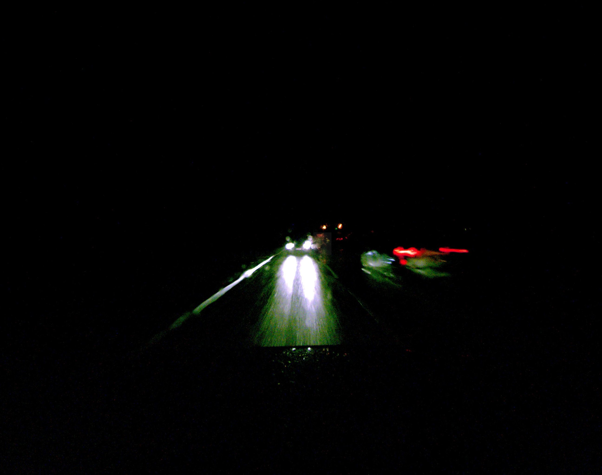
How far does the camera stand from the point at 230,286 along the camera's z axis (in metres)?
6.99

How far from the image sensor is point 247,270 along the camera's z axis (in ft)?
32.1

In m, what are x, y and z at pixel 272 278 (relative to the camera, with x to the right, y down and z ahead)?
(-1.24, 1.62, 8.75)

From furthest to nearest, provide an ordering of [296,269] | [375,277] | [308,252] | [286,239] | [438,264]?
[286,239] → [308,252] → [296,269] → [375,277] → [438,264]

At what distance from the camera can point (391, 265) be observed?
6267 mm

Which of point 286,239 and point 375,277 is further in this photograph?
point 286,239

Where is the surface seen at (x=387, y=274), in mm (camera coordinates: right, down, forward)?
(2681, 1092, 6600)

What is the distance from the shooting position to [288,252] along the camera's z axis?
76.9 feet

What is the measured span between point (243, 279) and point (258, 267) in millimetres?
3217

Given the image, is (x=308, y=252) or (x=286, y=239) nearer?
(x=308, y=252)

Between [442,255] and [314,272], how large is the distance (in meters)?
5.86

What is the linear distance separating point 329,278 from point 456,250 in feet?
15.3

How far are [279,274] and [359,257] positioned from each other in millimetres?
8799

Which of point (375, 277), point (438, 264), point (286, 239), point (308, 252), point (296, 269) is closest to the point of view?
point (438, 264)

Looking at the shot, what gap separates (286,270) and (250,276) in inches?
82.0

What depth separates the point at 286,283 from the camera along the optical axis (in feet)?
25.8

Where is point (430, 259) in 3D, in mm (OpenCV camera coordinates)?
(2870, 443, 4732)

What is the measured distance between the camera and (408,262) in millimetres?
5256

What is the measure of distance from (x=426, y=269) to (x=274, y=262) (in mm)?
10806

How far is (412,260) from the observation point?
518 cm

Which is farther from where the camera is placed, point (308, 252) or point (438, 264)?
point (308, 252)

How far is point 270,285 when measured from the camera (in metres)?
7.66

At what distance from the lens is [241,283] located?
794 centimetres
